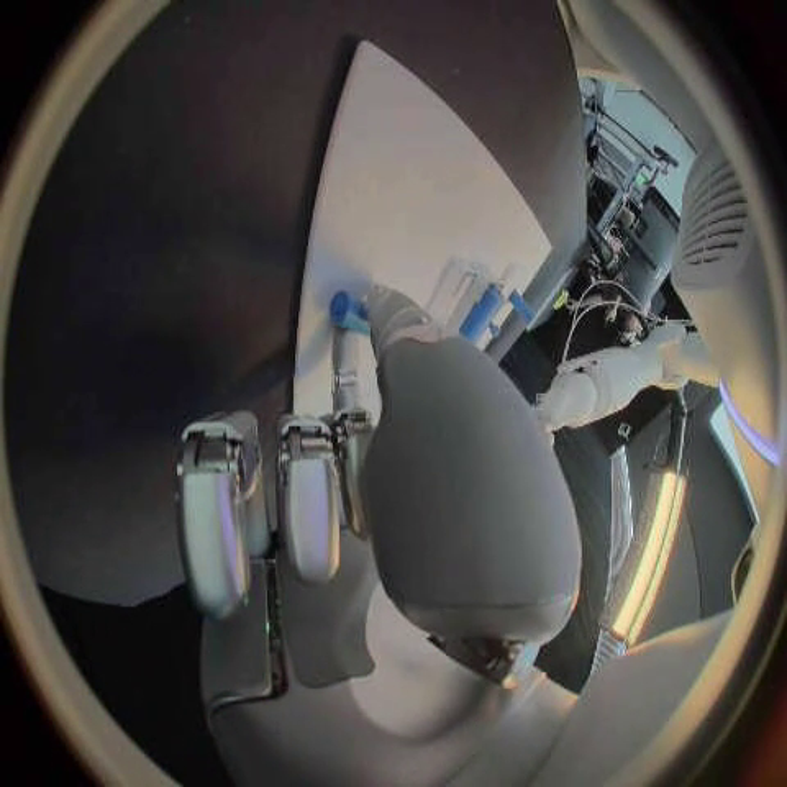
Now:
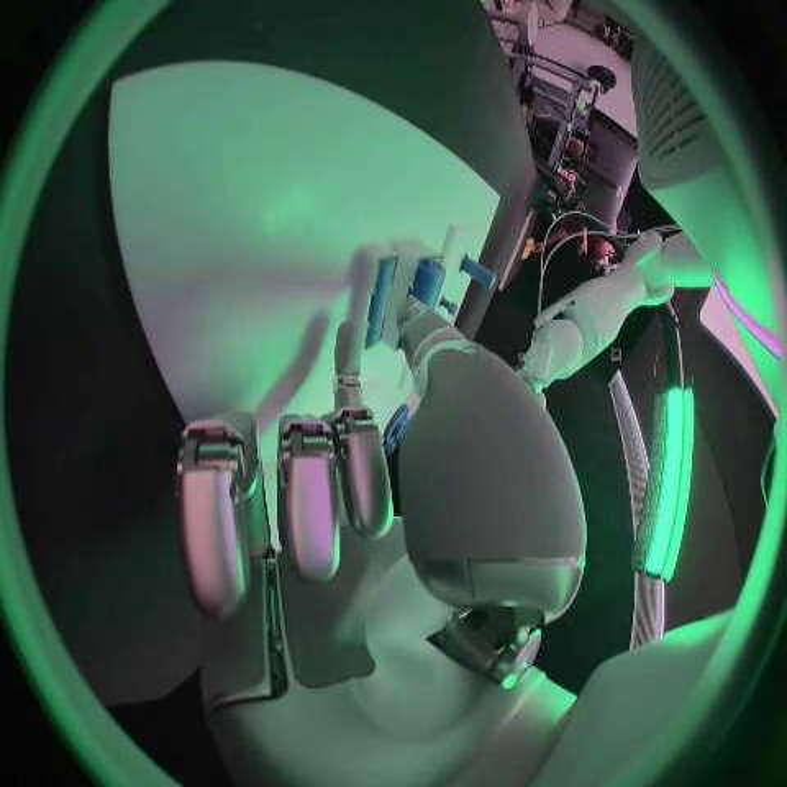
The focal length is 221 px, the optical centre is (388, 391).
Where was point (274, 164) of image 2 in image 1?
[429, 177]
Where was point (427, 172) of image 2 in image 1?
[507, 216]
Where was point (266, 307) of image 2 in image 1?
[387, 274]
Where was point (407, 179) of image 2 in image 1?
[494, 218]
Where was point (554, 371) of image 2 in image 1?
[566, 418]
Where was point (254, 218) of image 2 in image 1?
[406, 207]
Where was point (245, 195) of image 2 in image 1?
[407, 188]
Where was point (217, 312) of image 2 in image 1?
[358, 260]
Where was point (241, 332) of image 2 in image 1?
[365, 284]
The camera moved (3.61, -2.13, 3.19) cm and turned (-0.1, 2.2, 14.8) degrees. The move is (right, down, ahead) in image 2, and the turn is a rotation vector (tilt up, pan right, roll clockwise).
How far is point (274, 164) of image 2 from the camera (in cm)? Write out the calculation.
In image 1: (429, 177)
Lens distortion: too large to triangulate
Depth ≈ 5.8 cm
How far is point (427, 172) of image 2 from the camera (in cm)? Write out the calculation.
In image 1: (507, 216)
Lens distortion: too large to triangulate
Depth ≈ 12.4 cm
